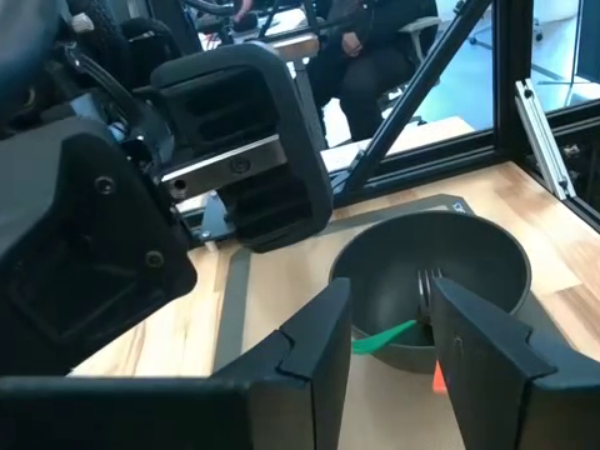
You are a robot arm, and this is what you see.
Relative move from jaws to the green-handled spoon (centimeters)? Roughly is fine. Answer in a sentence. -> It needs 0 cm to the left, 10 cm down and 12 cm forward.
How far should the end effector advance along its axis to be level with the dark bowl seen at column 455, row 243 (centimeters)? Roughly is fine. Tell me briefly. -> I'd say 24 cm.
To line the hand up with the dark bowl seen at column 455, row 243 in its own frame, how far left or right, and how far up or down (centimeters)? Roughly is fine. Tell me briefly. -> Go 8 cm to the right and 8 cm down.
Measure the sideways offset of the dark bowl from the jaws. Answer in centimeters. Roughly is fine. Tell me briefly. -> 8 cm to the right or so.
